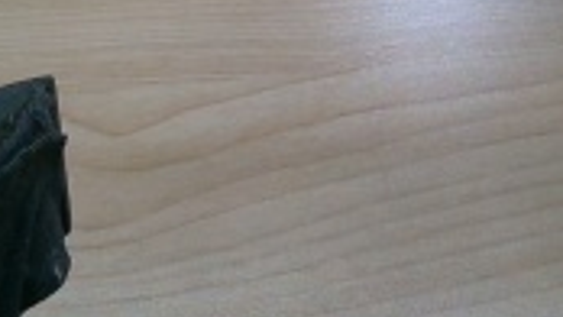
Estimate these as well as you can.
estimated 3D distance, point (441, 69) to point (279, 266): 2.7 inches
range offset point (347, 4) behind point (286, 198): 1.6 inches
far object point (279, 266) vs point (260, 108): point (260, 108)
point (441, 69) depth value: 6.8 inches
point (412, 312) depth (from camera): 5.2 inches
